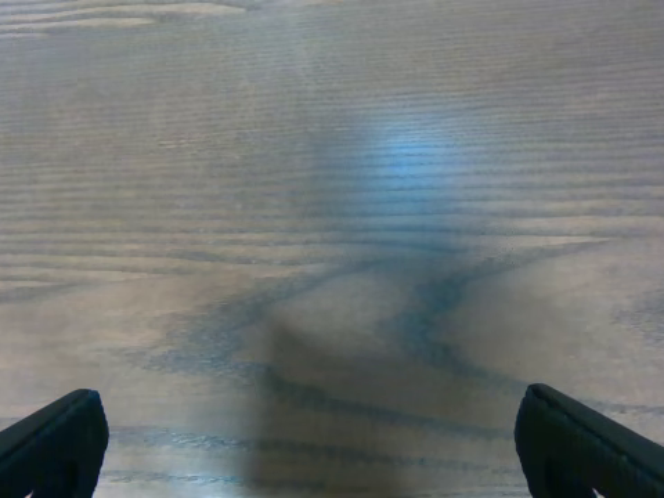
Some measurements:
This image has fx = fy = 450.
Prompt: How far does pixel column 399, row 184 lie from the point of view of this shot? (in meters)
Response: 0.231

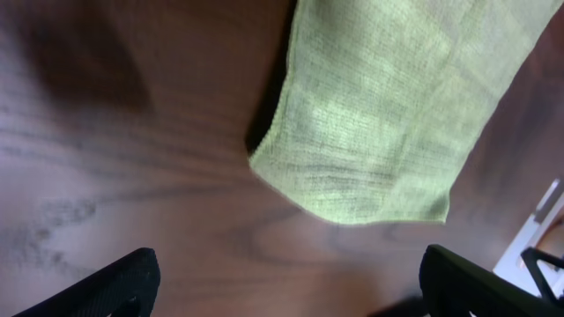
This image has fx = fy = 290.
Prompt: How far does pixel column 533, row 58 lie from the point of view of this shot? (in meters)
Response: 0.334

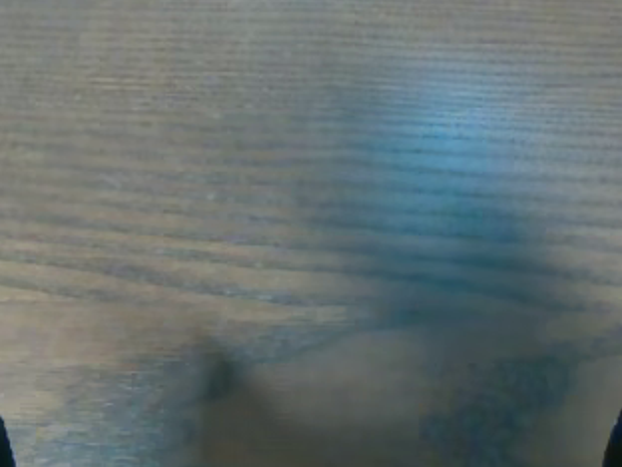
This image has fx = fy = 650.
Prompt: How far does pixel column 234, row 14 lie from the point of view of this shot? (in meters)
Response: 0.235

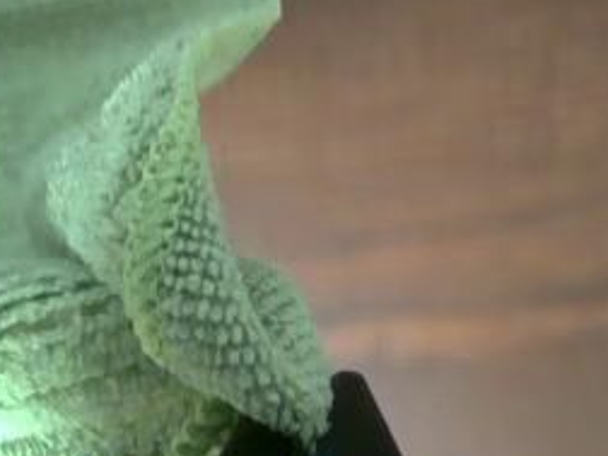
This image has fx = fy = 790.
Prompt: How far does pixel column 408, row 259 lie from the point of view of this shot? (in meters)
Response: 0.288

